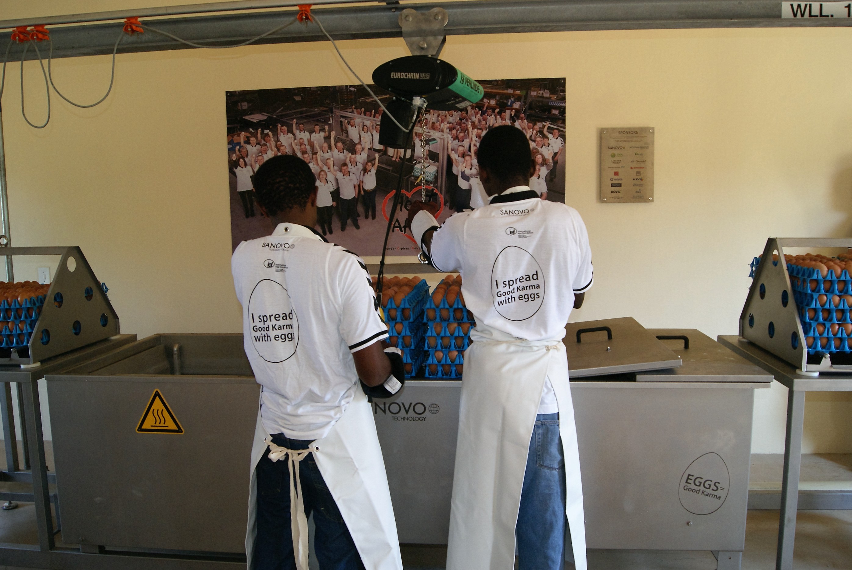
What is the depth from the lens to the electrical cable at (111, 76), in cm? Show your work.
Edges: (47, 69), (115, 69)
True size across the line of sight ≈ 26.3 cm
Size in pixels = 115 - 47 = 68 px
Focal length ≈ 640 px
Depth = focal length × true size / size in pixels = 640 × 26.3 / 68 = 247.5 cm
